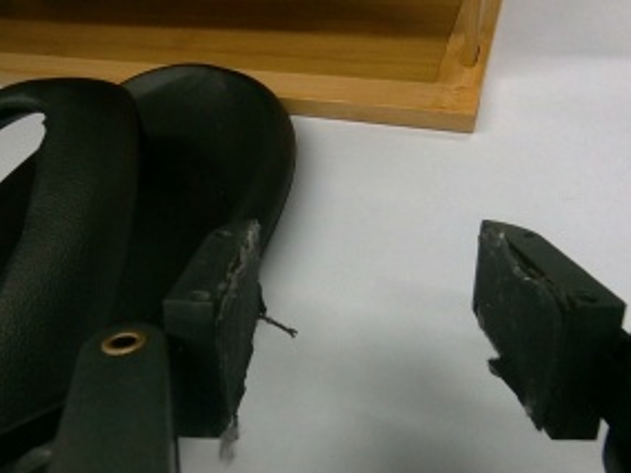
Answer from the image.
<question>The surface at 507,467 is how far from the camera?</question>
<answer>0.120 m</answer>
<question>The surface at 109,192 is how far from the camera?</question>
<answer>0.133 m</answer>
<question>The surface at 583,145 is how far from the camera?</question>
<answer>0.185 m</answer>
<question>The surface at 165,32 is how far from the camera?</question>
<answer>0.288 m</answer>
